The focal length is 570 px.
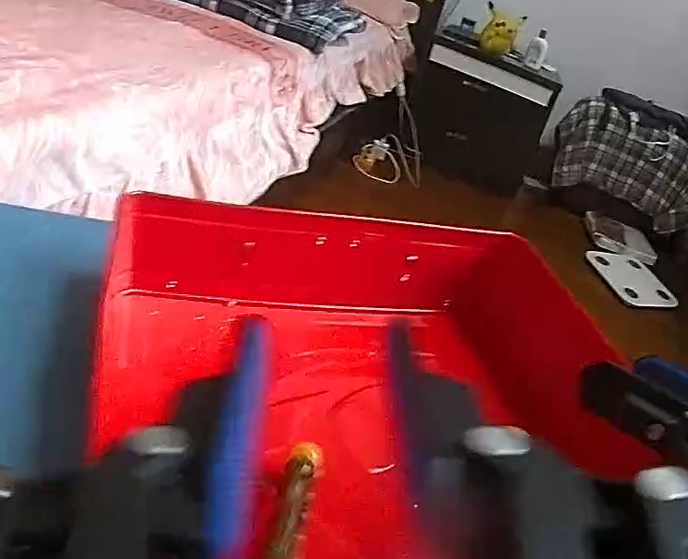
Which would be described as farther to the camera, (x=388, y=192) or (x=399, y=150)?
(x=399, y=150)

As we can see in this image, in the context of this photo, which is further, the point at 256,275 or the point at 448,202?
the point at 448,202

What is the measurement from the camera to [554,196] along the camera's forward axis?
6.905 feet

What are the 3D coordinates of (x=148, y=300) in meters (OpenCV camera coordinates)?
(-0.110, 0.014, 0.308)

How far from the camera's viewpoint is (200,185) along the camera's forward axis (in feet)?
2.87

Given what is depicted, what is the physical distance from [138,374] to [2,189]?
36.6 cm

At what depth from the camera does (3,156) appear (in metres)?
0.49

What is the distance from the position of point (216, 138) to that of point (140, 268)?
0.65m

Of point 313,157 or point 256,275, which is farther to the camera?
point 313,157

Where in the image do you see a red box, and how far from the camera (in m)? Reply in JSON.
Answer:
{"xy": [323, 258], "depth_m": 0.326}

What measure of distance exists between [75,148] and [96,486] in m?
0.61

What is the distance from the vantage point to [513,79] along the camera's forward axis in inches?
71.01

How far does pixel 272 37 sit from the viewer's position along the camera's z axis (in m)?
1.18

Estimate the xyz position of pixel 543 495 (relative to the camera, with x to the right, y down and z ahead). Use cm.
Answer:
(2.6, 2.9, 6.7)

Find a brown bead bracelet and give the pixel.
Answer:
(281, 544)

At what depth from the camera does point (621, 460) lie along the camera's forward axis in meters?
0.25

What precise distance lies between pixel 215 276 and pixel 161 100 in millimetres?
521

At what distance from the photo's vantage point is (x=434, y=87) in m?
1.90

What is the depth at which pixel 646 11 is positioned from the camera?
1866mm
